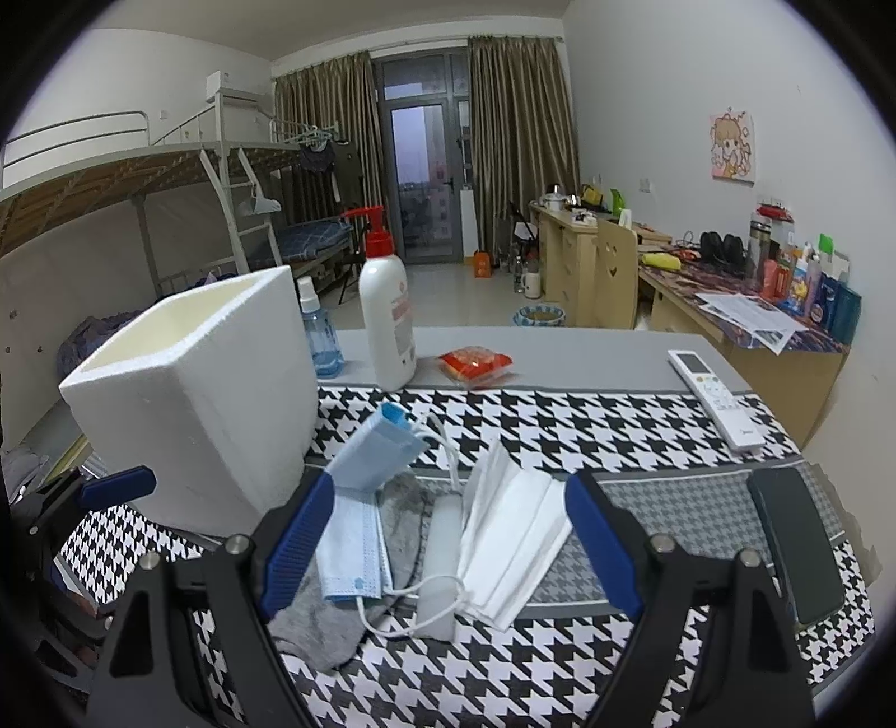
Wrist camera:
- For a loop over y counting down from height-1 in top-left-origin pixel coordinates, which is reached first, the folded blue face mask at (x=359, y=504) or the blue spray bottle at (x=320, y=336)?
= the folded blue face mask
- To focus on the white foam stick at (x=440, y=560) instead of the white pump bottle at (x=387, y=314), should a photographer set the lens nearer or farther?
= nearer
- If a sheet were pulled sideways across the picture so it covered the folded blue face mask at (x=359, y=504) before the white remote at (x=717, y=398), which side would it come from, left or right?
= left
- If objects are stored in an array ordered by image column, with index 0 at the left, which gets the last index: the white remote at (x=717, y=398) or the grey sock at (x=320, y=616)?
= the white remote
